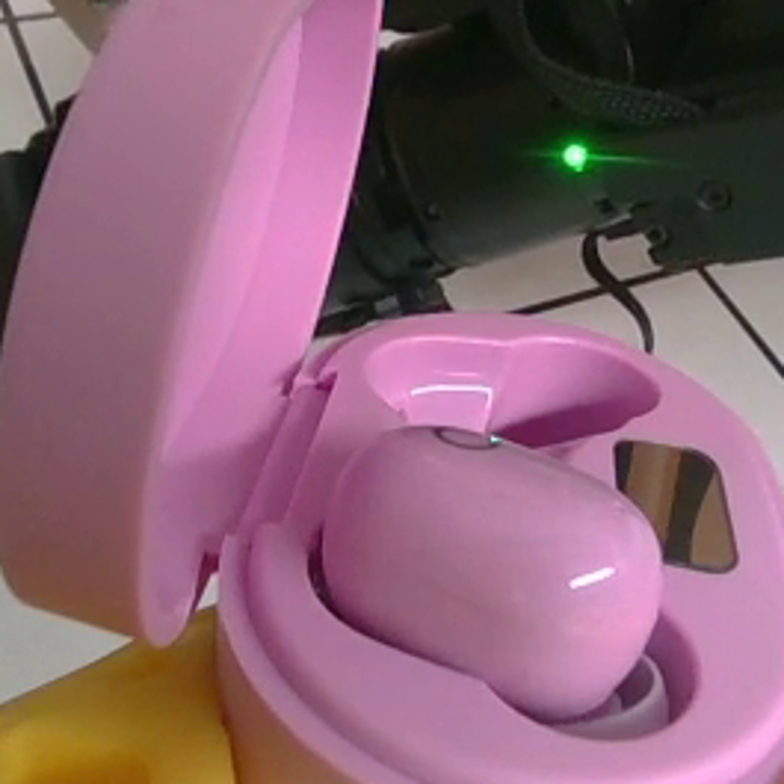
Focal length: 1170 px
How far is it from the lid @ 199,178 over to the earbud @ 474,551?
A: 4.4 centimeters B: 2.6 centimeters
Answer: B
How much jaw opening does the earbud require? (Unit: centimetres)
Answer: 1.4 centimeters
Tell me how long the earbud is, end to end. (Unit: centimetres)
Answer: 2.0 centimeters
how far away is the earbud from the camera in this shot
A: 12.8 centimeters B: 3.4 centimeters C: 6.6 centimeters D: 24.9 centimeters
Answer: C
